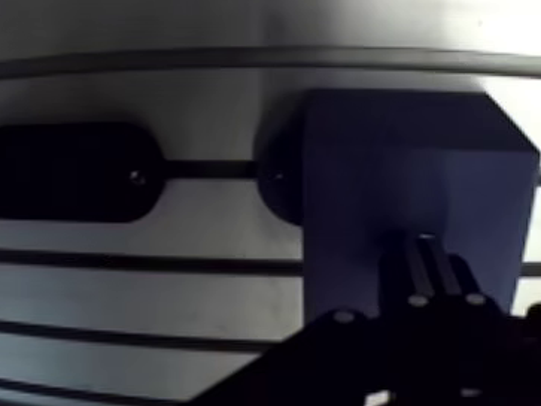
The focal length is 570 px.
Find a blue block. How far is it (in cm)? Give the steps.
Position in the image: (421, 160)
Endpoints: (304, 205), (531, 205)
Size in the image = 531 - 304 = 227 px
True size ≈ 7.3 cm
Distance = focal length · true size / size in the image = 570 · 7.3 / 227 = 18.3 cm
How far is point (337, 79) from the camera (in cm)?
23.0
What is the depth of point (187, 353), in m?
0.30
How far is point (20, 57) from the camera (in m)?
0.23
